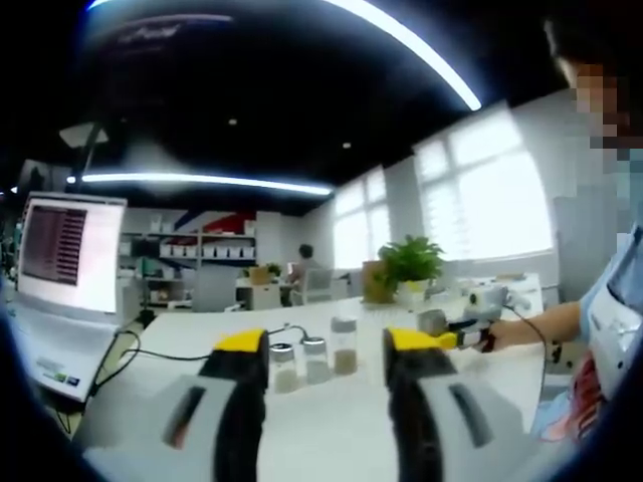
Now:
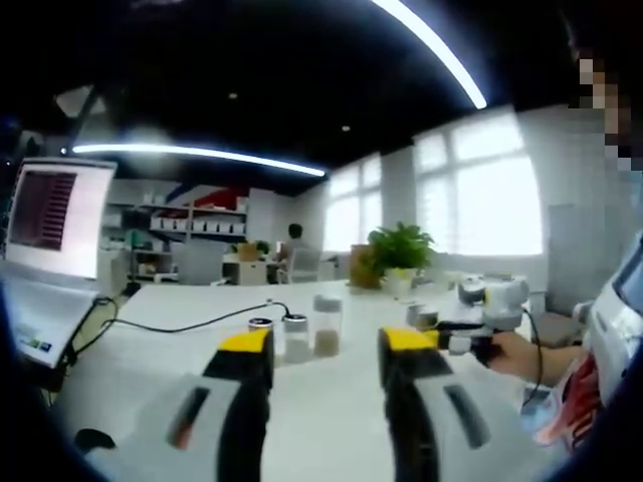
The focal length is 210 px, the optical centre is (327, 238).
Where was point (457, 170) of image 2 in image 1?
[459, 175]
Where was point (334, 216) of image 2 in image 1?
[342, 233]
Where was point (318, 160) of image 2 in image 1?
[322, 178]
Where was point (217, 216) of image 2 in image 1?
[226, 241]
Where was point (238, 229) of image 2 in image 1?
[248, 253]
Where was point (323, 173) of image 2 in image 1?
[328, 191]
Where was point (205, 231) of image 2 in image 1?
[215, 257]
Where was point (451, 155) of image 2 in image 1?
[451, 160]
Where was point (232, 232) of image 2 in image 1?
[242, 256]
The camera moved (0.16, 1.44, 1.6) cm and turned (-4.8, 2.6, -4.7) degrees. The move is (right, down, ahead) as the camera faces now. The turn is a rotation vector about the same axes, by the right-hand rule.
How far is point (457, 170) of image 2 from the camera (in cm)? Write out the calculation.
Match in image 1: (459, 175)
Lens distortion: too large to triangulate
Depth ≈ 220.1 cm
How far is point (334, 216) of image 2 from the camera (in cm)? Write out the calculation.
Match in image 1: (342, 233)
Lens distortion: small
Without the rotation = (342, 233) rotated by (4.8, -2.6, 4.7) degrees = (334, 216)
Disparity in x = 334 - 334 = 0 px, too small to triangulate
Depth ≈ 446.4 cm
